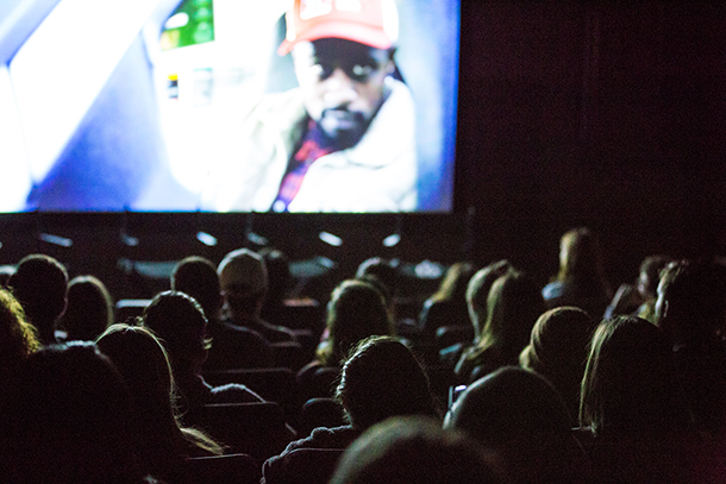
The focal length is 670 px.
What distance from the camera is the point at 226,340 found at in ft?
9.46

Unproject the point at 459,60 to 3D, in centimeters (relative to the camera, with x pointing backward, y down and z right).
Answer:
(-678, -183, 98)

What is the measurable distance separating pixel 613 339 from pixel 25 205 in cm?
568

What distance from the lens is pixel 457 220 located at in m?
7.25

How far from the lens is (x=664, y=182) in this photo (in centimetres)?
736

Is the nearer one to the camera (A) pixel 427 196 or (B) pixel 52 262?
(B) pixel 52 262

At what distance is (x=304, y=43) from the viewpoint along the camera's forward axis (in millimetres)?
6219

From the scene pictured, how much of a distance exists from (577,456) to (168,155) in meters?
5.51

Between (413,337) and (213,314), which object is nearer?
(213,314)

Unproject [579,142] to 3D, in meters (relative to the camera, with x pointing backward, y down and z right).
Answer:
(-7.27, -1.08, 2.33)

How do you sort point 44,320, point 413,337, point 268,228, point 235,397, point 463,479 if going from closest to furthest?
1. point 463,479
2. point 235,397
3. point 44,320
4. point 413,337
5. point 268,228

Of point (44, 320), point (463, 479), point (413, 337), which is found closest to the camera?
point (463, 479)

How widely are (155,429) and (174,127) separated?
16.3ft

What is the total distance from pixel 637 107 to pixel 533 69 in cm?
122

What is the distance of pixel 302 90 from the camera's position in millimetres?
6277

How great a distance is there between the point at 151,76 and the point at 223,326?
3.89m

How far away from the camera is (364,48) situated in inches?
250

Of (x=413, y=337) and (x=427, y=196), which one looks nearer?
(x=413, y=337)

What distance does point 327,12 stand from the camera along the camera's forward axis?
6.20 meters

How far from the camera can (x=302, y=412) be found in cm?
224

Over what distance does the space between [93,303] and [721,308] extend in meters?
2.44

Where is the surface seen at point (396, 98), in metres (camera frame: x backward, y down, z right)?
(-6.52, -1.40, 0.33)

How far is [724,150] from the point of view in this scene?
734 cm
